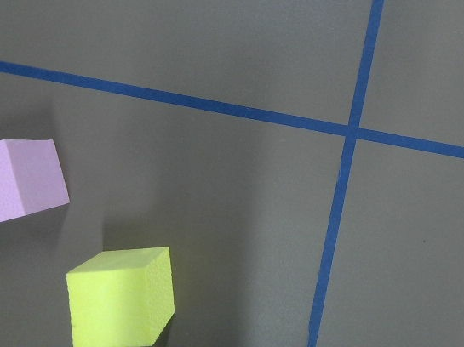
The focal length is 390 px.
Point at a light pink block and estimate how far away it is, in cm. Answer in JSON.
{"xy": [32, 187], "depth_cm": 31.7}
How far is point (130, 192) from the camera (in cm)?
36.1
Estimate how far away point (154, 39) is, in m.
0.36
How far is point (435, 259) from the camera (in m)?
0.36
